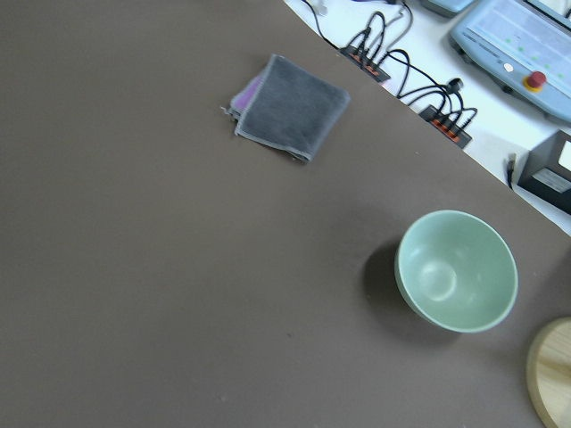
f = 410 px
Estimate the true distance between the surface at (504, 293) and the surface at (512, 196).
15.7 cm.
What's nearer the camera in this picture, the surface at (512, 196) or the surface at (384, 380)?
The surface at (384, 380).
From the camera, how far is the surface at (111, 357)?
42.1 cm.
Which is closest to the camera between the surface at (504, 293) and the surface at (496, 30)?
The surface at (504, 293).
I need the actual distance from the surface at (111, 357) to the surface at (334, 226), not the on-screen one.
28.1 cm.
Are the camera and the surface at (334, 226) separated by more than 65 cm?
Nope.
